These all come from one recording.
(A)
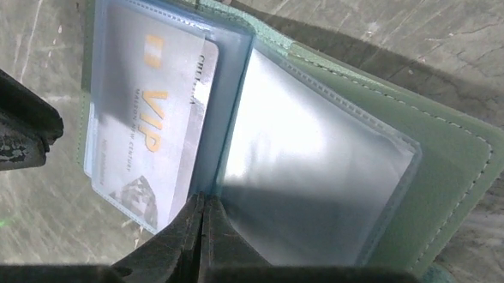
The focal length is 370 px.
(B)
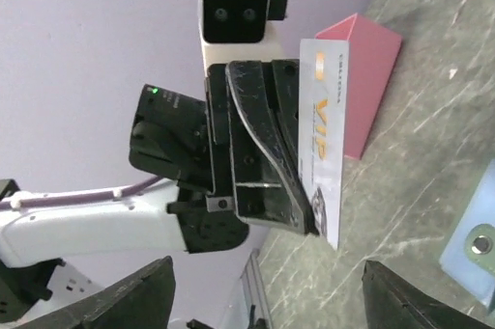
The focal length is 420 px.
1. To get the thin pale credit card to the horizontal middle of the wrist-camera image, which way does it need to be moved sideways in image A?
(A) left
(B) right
(B) right
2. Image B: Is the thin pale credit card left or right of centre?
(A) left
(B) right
(B) right
